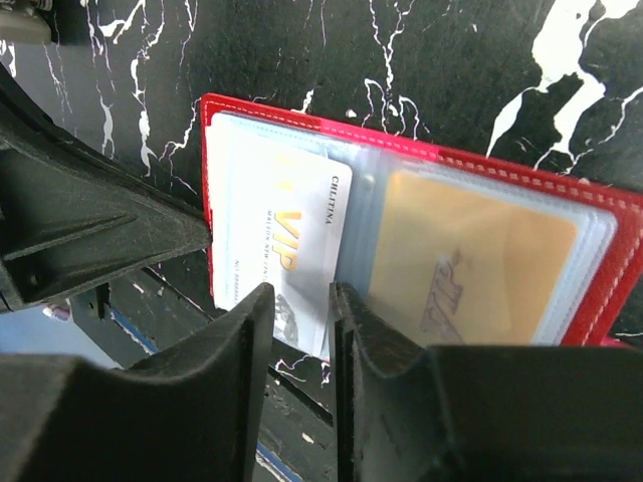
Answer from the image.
Q1. How far off is the surface at (333, 70) from whoever took this picture in metres? Roughly is fine.
A1. around 0.13 m

Q2. For this image, determine the depth of the surface at (481, 103). [metres] Roughly is fine.
A2. around 0.11 m

Q3. What's the depth to the surface at (77, 104) in metres? Roughly is fine.
A3. around 0.23 m

Q4. what is distance of the surface at (592, 153) to the camera
[metres] Roughly is fine.
A4. around 0.10 m

Q5. Does the surface at (229, 300) fall at a range of less than 0.3 m from the camera?
A5. yes

Q6. What's the z-distance of the surface at (106, 151) from the camera in metres? Roughly is fine.
A6. around 0.23 m

